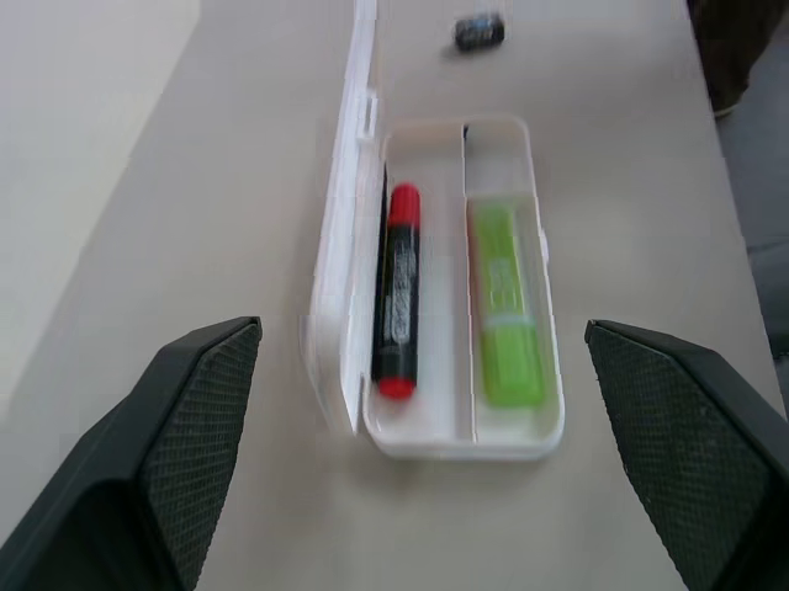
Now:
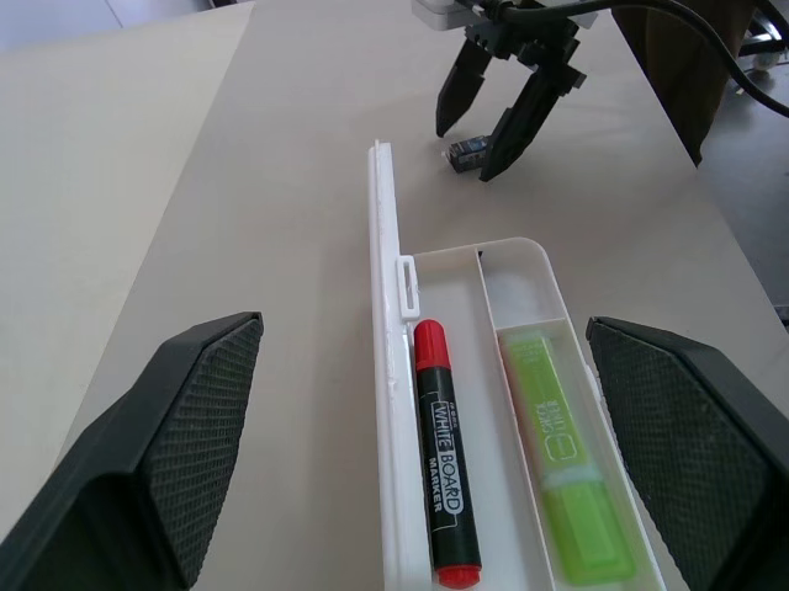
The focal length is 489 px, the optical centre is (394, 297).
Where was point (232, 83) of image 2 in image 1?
out of view
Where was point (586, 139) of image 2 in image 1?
[595, 26]
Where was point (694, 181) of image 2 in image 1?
[692, 76]
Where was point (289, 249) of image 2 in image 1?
[289, 112]
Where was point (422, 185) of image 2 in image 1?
[424, 60]
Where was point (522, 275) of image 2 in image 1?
[502, 151]
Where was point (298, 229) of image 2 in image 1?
[301, 94]
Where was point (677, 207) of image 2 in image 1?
[668, 100]
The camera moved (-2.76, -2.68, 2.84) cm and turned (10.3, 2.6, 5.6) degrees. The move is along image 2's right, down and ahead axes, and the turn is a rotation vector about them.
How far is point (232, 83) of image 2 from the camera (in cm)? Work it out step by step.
Match in image 1: out of view, so can't triangulate
Estimated depth ≈ 48.6 cm
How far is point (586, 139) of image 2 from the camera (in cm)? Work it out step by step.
Match in image 1: (595, 26)
Lens distortion: small
Corrected for the turn = (595, 26) rotated by (-10.3, -2.6, -5.6) degrees = (534, 120)
Shift in x = 534 - 586 = -52 px
Pixels from centre = 534 - 394 = 140 px
Depth = (focal length * move right - pixels from centre * move ahead) / shift = (489 * (-2.76) - 140 * 2.84) / (-52) = (-1349.64 - 397.6) / (-52) = -1747.24 / (-52) = 33.6 cm
